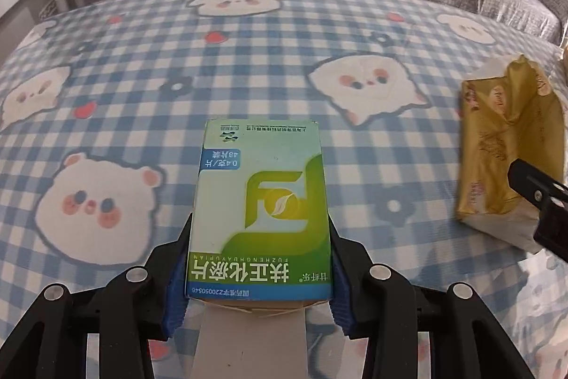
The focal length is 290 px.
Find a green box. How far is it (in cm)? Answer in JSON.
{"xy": [260, 225], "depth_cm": 9.6}
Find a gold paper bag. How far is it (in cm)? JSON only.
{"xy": [503, 108], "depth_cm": 18.9}
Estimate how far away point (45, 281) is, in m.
0.14
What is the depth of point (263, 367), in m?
0.08
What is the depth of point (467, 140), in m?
0.19
